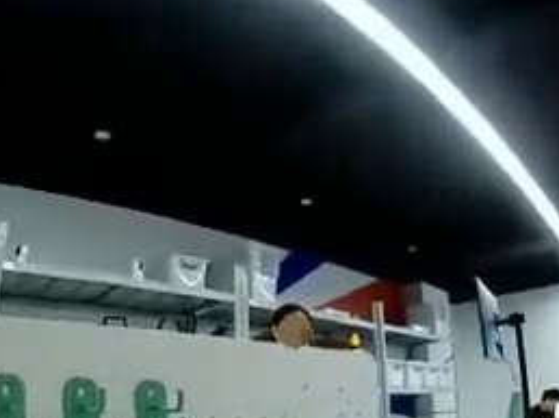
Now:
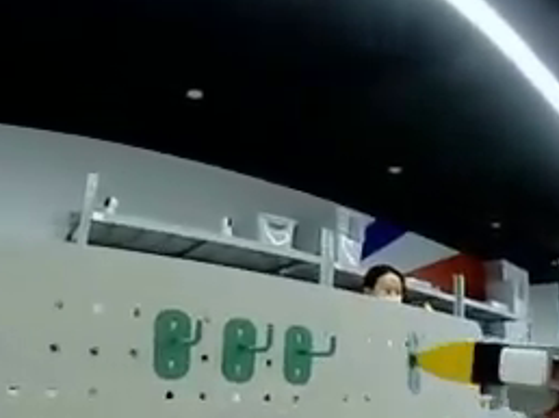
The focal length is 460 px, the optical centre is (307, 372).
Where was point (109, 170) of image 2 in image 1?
[22, 215]
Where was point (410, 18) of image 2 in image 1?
[318, 46]
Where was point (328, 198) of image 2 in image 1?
[240, 233]
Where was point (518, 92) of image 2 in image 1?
[429, 114]
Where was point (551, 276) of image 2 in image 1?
[470, 294]
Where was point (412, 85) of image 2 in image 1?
[321, 115]
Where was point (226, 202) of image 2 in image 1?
[139, 243]
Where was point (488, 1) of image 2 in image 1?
[395, 23]
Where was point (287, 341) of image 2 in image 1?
[140, 400]
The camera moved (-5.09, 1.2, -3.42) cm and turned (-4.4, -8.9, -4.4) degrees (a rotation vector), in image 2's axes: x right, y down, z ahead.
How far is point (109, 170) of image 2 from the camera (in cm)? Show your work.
Same point in image 1: (22, 215)
Lens distortion: too large to triangulate
Depth: about 255.8 cm
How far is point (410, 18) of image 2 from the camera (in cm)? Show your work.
Same point in image 1: (318, 46)
Lens distortion: too large to triangulate
Depth: about 174.4 cm
